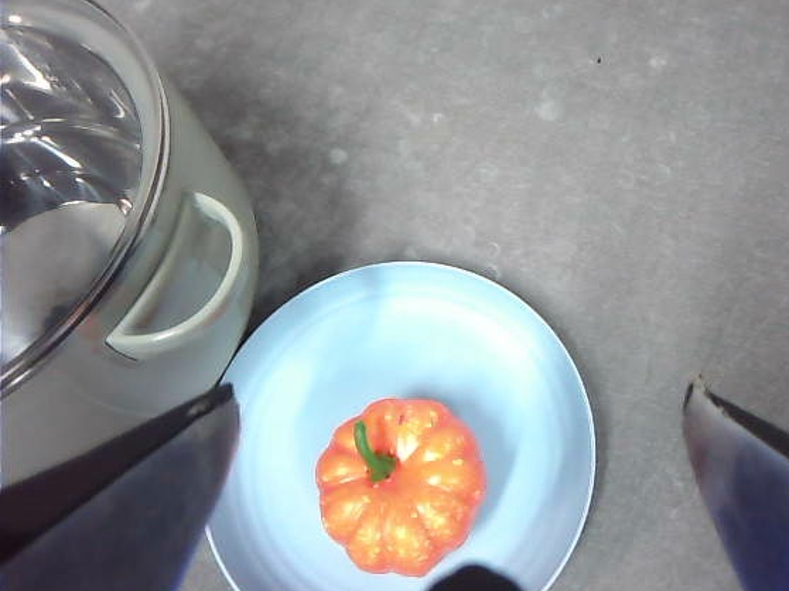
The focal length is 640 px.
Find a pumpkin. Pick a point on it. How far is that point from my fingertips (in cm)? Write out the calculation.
Where the fingertips would meet: pixel (463, 401), depth ≈ 13.4 cm
Pumpkin: pixel (400, 485), depth ≈ 28.5 cm
Forward = object depth - fingertip depth = 28.5 - 13.4 = 15.1 cm
Right of the fingertips ≈ -2.8 cm
Down from the fingertips ≈ 6.7 cm
Total distance = √(forward² + right² + down²) = √(15.1² + (-2.8)² + 6.7²) = 16.8 cm
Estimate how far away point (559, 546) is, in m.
0.312
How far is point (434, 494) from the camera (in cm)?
28.2
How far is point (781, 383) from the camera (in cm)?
35.6
